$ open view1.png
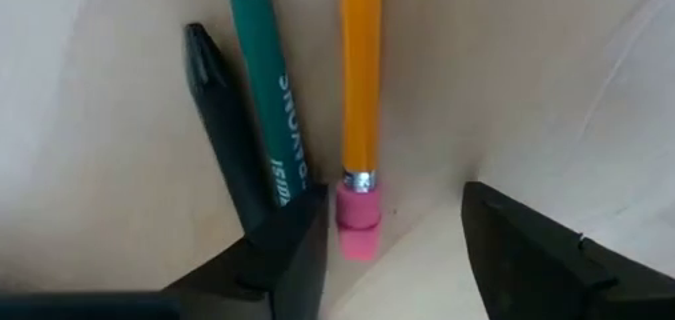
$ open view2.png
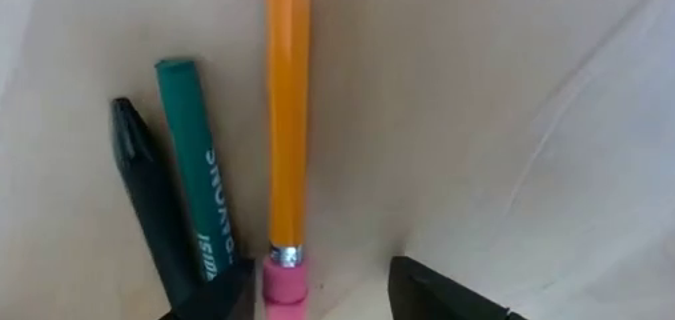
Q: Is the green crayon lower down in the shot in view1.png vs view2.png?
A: No.
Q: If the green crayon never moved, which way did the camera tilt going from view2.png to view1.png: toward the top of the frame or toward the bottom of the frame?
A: Toward the bottom of the frame.
